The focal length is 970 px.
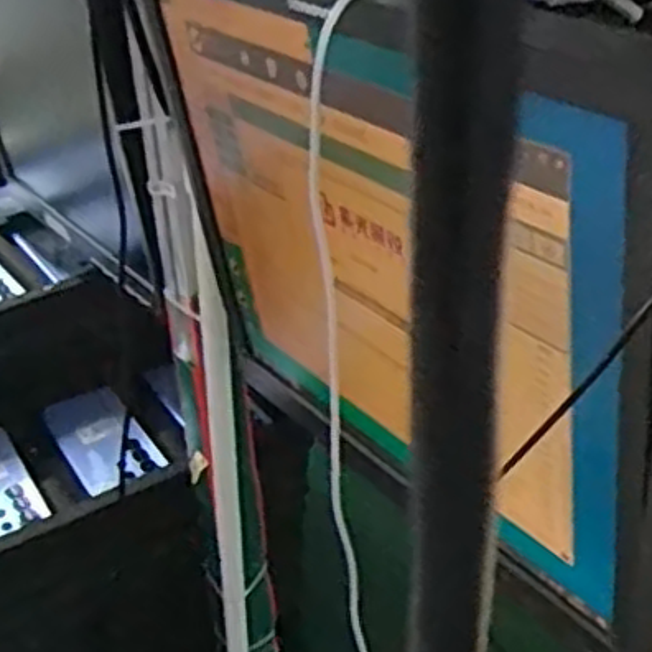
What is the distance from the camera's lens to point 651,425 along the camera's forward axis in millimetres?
375

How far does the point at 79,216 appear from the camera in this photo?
121.8cm

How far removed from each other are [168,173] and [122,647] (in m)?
0.459

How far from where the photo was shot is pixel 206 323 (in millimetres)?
750

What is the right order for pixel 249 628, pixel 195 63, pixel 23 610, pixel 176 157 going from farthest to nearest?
pixel 249 628
pixel 23 610
pixel 176 157
pixel 195 63

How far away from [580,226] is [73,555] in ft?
2.040

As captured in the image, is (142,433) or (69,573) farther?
(142,433)

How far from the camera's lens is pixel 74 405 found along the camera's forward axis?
0.976 meters

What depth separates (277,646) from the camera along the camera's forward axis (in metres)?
0.954

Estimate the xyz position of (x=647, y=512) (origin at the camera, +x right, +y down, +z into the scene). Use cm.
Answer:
(13.4, 7.8, 40.0)

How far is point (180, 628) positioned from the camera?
3.017 ft

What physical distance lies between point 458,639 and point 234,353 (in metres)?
0.302

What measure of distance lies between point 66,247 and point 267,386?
0.462 m

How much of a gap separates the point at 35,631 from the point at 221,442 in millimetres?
239

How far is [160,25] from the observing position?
58.1cm

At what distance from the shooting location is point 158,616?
2.973 feet

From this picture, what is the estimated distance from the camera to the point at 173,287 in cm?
75.7

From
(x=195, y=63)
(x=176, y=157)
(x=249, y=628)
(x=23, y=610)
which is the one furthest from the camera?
(x=249, y=628)

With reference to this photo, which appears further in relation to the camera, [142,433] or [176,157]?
[142,433]

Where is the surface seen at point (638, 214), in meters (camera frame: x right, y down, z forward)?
(0.107, -0.038, 0.338)

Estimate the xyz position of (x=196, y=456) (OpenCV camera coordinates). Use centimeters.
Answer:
(-11.1, 11.3, 82.5)

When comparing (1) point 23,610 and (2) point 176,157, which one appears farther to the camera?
(1) point 23,610

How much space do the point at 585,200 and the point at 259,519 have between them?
58.8 centimetres
